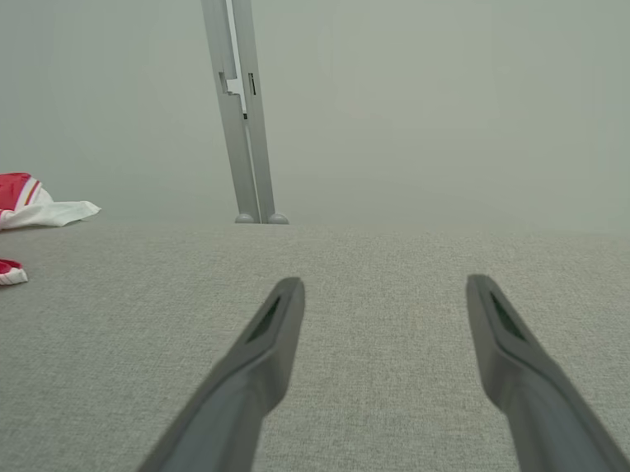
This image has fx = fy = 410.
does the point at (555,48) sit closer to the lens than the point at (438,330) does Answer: no
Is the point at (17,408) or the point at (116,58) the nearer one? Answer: the point at (17,408)
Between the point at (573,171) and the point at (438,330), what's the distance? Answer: approximately 62.3 cm
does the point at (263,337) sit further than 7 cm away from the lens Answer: yes
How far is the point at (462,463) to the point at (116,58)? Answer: approximately 82.5 cm
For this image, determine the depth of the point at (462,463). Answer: approximately 20.0 cm
